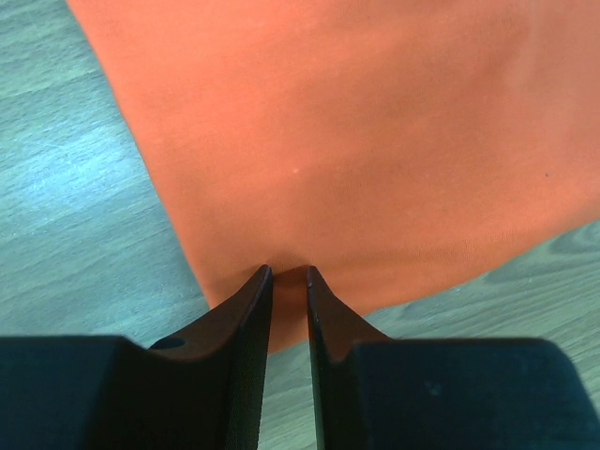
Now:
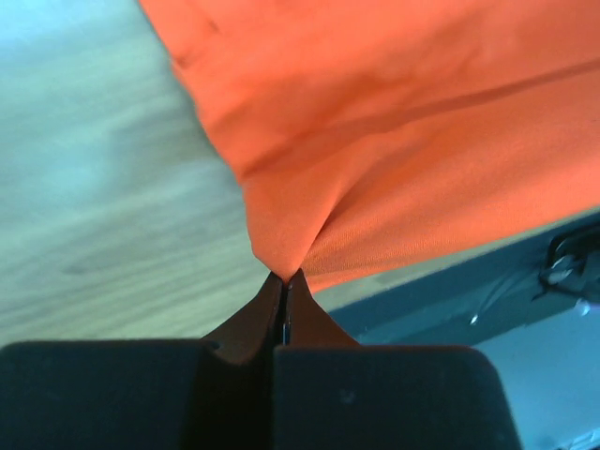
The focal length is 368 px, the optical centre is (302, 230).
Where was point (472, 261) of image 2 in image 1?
out of view
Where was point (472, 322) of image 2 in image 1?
out of view
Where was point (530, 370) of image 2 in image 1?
out of view
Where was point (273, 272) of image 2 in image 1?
on the gripper
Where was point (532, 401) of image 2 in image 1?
out of view
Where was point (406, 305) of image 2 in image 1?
out of view
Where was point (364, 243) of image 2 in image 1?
moved
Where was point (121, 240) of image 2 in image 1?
out of view
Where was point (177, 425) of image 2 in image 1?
on the gripper
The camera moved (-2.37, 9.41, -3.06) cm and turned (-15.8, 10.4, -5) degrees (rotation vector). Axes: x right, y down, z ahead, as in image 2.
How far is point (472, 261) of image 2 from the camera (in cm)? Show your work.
In image 1: out of view, so can't triangulate
Estimated depth ~ 33.0 cm
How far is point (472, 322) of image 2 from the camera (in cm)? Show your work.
In image 1: out of view, so can't triangulate
Estimated depth ~ 38.2 cm
